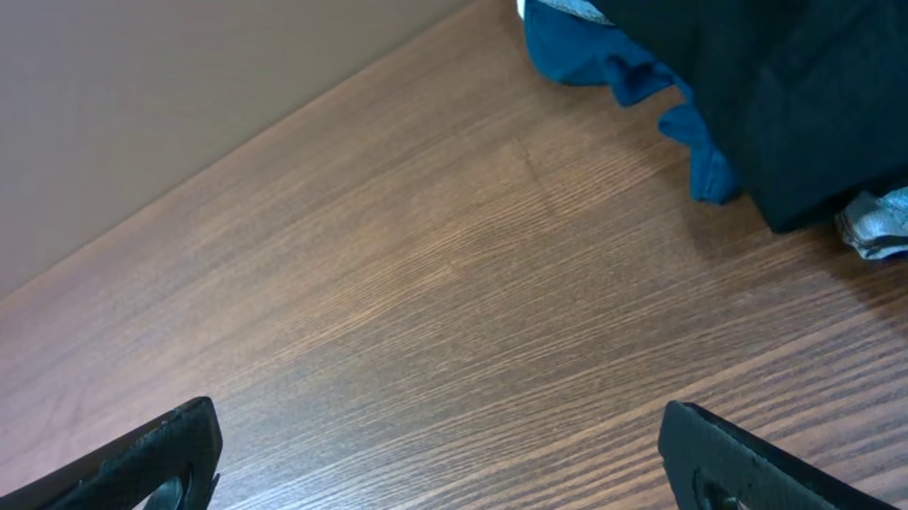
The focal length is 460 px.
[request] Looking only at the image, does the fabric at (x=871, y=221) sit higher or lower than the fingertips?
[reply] higher
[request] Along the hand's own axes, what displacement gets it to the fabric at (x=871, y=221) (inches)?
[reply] right: 6.5; up: 0.3; forward: 3.8
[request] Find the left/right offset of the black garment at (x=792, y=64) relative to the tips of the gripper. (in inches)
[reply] right: 5.6
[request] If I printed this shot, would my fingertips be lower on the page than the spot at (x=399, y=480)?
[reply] no
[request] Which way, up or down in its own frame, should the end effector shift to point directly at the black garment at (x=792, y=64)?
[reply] up
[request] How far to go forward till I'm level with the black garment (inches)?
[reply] 5.3
